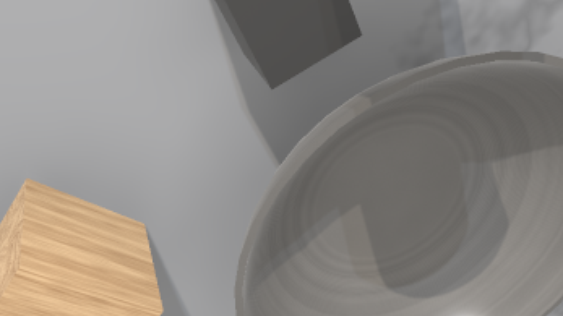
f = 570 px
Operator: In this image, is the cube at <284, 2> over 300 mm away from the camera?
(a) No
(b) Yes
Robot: a
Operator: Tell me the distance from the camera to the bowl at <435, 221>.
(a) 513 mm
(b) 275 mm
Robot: b
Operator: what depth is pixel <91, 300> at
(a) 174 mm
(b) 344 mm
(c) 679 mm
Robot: a
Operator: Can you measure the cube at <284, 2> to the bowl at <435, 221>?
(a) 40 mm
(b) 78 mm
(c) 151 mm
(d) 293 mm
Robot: c
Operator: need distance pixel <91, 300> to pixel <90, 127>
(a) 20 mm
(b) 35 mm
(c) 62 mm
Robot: c
